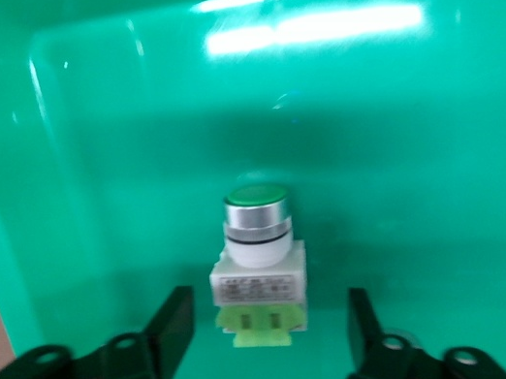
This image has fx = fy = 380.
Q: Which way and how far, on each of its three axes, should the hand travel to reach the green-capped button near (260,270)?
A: Left by 0.003 meters, up by 0.020 meters, back by 0.013 meters.
